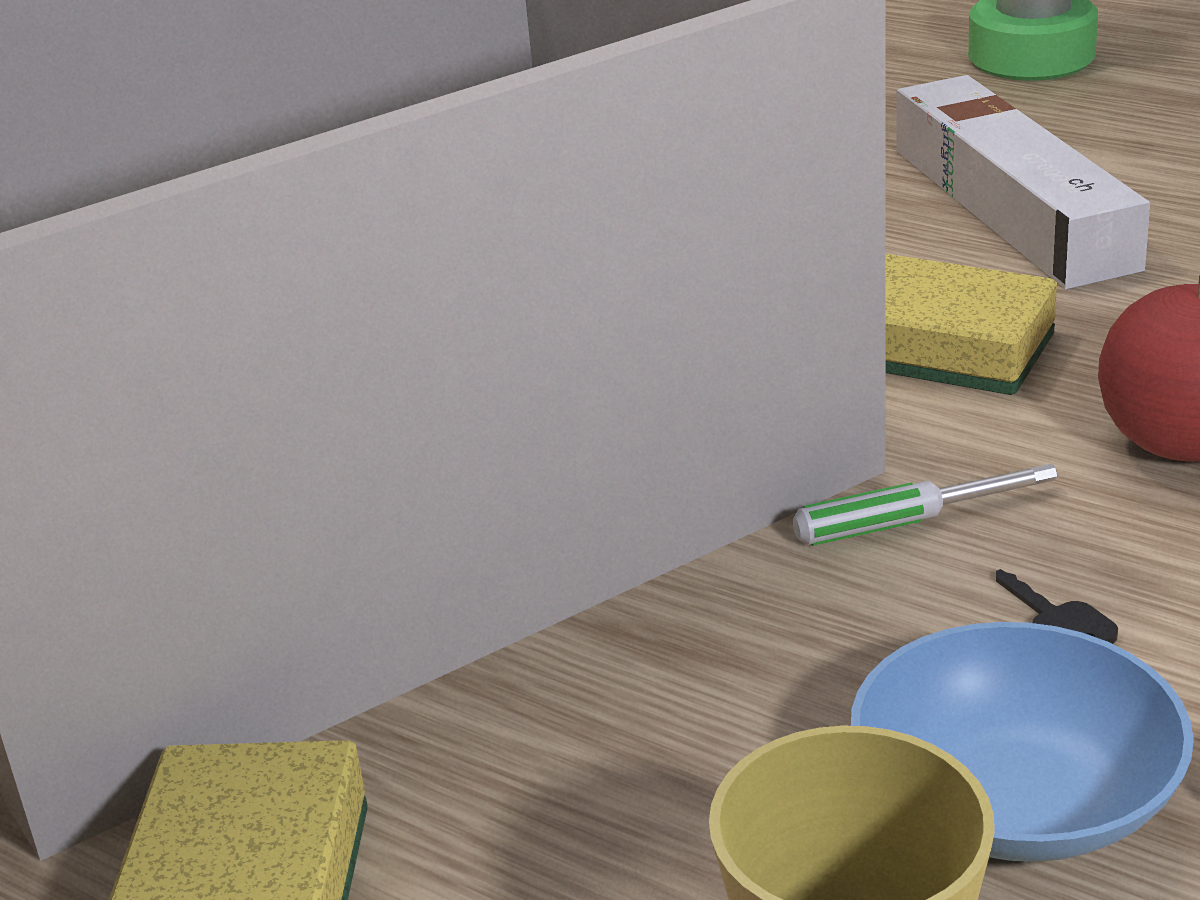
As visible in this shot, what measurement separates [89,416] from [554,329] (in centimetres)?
17.3

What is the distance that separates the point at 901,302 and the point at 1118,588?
0.203 m

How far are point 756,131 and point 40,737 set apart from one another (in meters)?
0.331

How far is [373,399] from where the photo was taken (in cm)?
66.3

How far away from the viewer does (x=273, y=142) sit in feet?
2.891

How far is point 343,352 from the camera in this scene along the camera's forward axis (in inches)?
25.53

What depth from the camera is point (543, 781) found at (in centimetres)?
67.9

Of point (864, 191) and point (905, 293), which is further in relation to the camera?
point (905, 293)

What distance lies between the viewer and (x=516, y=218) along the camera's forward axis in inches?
26.20

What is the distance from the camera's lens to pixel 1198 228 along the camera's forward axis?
100.1cm

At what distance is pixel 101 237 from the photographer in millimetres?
582

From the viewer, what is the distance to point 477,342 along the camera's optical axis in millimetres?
678

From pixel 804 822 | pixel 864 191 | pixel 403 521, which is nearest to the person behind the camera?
pixel 804 822

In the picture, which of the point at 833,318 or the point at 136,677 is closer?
the point at 136,677

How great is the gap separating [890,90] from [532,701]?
0.606m

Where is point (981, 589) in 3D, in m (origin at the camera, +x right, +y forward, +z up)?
(0.149, 0.753, -0.054)

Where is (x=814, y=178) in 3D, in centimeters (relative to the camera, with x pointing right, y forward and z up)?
(8.2, 73.6, 10.4)
